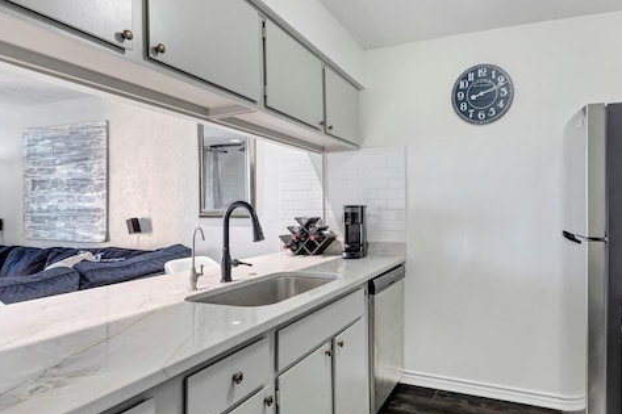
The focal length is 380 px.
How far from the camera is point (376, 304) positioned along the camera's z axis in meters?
2.12

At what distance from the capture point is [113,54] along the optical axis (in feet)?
3.76

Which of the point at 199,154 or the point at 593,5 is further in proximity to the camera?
the point at 199,154

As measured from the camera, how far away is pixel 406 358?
268 centimetres

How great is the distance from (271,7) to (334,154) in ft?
4.34

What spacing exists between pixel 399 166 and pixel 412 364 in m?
1.43

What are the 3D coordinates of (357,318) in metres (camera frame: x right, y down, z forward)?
(0.24, 0.57, 1.93)

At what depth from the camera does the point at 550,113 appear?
2.25 m

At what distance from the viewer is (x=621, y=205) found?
4.59 ft

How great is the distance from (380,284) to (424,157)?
1.02 m

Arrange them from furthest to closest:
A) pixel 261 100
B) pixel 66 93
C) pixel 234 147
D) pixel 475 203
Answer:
pixel 66 93, pixel 234 147, pixel 475 203, pixel 261 100

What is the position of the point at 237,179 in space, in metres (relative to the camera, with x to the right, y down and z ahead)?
(-0.58, -0.22, 3.15)

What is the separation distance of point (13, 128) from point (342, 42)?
3.90 meters

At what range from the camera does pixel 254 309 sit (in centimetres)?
134

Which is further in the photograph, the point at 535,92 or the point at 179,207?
the point at 179,207

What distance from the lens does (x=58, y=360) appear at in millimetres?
908

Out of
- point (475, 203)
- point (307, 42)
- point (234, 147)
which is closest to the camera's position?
point (307, 42)

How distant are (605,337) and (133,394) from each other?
5.49 feet

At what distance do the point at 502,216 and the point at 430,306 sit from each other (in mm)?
802

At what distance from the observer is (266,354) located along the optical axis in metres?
1.26

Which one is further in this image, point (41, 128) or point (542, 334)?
point (41, 128)

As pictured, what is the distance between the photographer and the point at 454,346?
252 cm

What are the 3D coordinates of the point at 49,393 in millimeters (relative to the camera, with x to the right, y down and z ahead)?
(-469, 339, 747)
